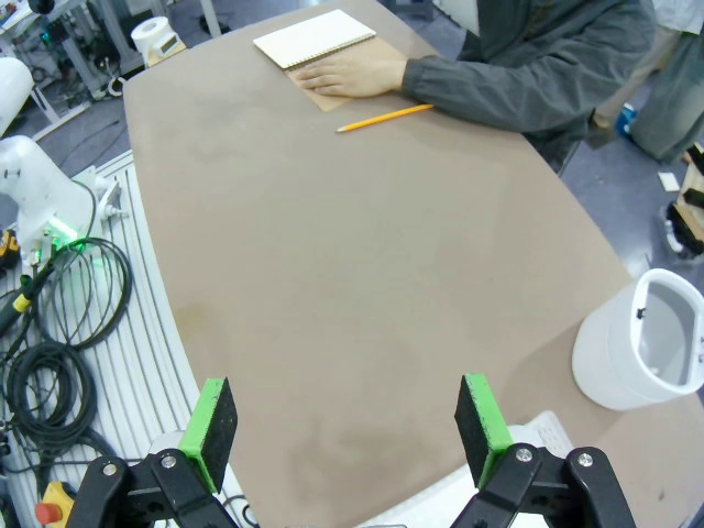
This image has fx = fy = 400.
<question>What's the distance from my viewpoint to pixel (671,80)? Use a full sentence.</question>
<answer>Seen from the camera, pixel (671,80) lies at a depth of 128 cm.</answer>
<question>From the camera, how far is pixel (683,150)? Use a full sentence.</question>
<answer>In this image, the depth of pixel (683,150) is roughly 153 cm.</answer>
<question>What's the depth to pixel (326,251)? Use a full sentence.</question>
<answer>In this image, the depth of pixel (326,251) is roughly 52 cm.</answer>
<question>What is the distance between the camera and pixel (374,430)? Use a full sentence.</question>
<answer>From where the picture was taken, pixel (374,430) is about 42 cm away.</answer>
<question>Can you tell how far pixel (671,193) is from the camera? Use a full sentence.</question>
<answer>Pixel (671,193) is at a depth of 162 cm.</answer>
